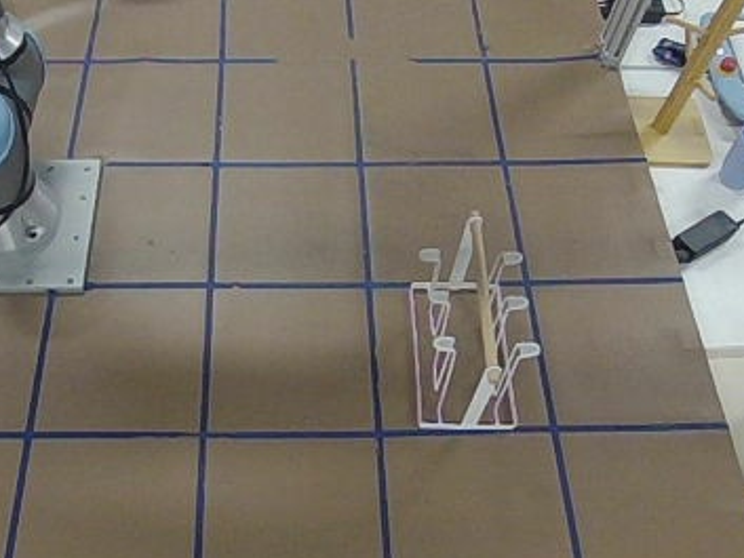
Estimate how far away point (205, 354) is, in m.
1.122
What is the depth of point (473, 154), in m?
1.305
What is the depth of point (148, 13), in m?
1.490
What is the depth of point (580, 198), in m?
1.258
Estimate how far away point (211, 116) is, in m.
1.351
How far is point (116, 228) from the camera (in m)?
1.239
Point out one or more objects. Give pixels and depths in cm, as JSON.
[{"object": "white wire cup rack", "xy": [468, 371], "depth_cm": 110.5}, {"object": "wooden mug tree stand", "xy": [681, 133], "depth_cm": 140.9}]
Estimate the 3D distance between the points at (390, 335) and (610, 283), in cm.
35.1
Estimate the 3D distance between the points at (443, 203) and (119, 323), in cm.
55.2
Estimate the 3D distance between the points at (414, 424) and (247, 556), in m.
0.287
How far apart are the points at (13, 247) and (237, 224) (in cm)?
34.4
